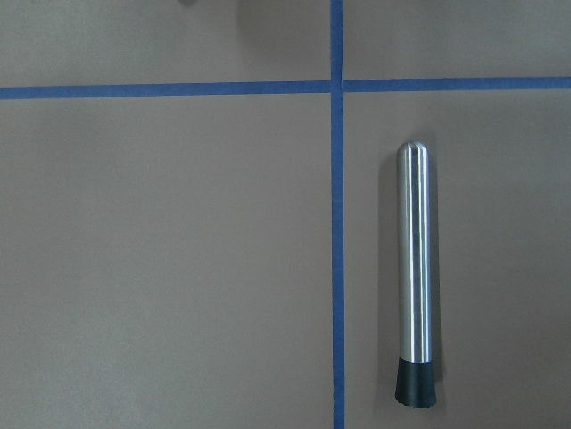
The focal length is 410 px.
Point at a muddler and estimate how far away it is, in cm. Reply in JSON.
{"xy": [417, 277], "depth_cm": 32.5}
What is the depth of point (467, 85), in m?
0.336
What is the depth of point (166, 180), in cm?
34.6
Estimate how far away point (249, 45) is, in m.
0.338
